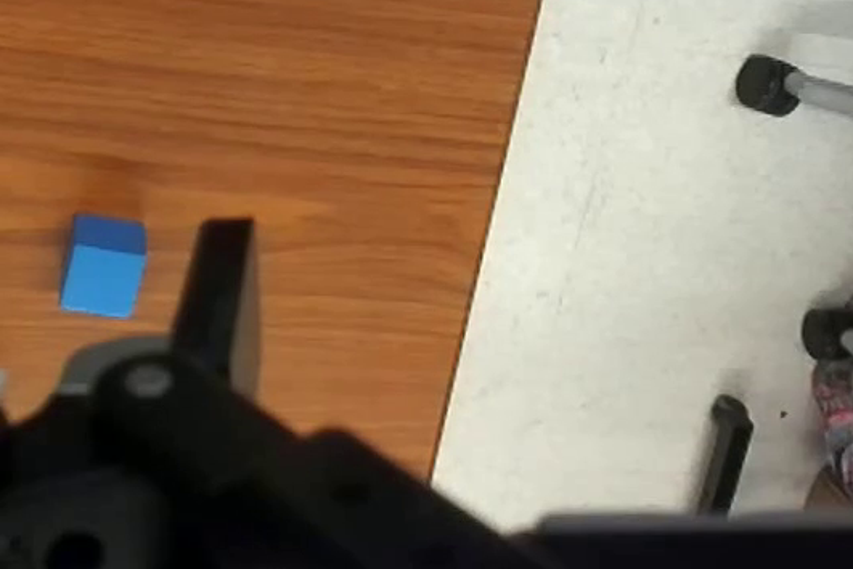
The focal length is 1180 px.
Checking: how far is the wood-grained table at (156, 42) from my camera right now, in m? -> around 0.461m
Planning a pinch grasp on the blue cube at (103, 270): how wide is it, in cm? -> around 3.0cm
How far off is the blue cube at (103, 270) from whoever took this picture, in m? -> around 0.461m
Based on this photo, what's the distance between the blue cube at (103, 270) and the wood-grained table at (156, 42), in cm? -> around 9.2cm
